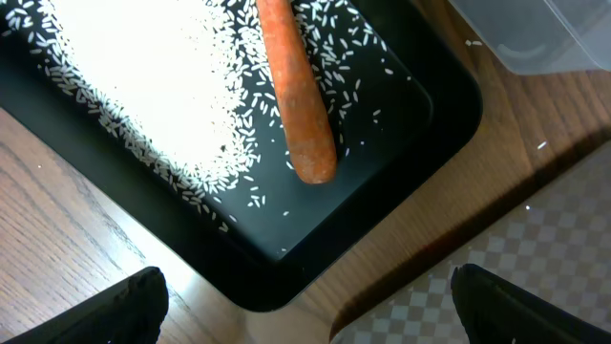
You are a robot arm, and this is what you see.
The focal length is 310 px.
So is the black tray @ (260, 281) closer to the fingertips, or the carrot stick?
The carrot stick
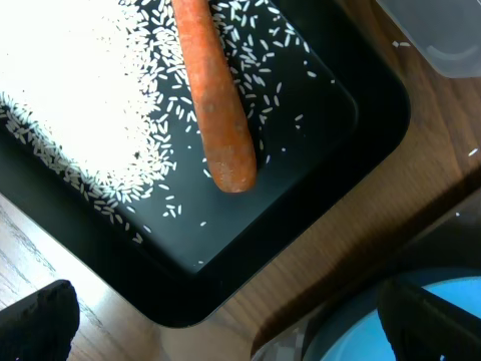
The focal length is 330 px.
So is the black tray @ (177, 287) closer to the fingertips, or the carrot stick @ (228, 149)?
The carrot stick
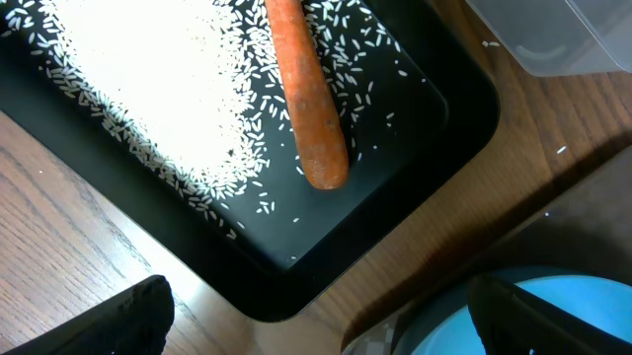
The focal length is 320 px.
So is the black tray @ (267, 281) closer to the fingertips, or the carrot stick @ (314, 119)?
The carrot stick
